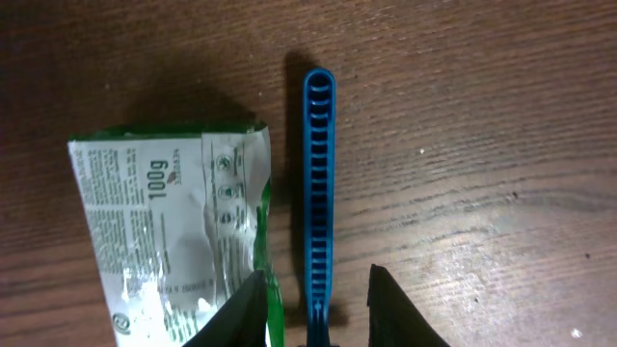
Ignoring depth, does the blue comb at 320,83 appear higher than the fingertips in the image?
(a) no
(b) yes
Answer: b
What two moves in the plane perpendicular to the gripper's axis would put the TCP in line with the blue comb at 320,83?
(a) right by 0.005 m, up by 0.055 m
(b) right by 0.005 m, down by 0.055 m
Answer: a
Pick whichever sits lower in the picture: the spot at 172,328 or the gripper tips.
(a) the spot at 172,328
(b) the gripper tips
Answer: a
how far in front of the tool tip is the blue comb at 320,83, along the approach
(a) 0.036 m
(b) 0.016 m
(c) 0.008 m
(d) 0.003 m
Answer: a
